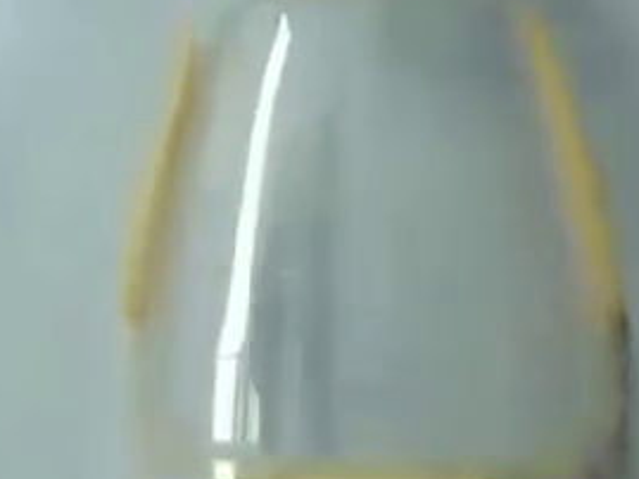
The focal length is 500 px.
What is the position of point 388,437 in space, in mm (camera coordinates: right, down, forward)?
(28, 81, 193)

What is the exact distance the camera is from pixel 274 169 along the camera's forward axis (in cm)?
26.2

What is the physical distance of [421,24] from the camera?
0.290m

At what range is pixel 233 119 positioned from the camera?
285 mm

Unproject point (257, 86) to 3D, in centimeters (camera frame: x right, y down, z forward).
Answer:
(-3.8, -9.3, 29.3)

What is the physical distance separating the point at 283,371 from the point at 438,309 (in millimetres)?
73

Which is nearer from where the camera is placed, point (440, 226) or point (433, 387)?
point (433, 387)

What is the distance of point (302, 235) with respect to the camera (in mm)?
242

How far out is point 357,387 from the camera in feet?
0.672

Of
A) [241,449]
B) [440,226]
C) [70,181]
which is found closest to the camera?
[241,449]

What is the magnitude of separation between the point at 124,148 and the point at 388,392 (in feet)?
0.708

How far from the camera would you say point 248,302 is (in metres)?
0.233

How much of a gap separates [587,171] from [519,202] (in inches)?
1.71

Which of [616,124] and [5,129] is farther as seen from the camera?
[5,129]

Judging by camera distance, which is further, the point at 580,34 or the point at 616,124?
the point at 580,34

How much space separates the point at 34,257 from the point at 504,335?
10.61 inches

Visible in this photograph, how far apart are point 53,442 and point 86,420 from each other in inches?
1.05

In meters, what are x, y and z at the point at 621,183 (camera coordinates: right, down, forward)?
(0.152, -0.030, 0.219)

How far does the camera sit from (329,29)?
304 mm

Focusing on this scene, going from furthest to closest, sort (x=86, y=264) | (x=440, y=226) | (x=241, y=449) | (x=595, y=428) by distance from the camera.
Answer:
(x=86, y=264)
(x=440, y=226)
(x=241, y=449)
(x=595, y=428)

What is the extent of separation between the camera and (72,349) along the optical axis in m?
0.242

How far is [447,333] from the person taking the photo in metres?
0.207

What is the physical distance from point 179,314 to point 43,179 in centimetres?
15.7
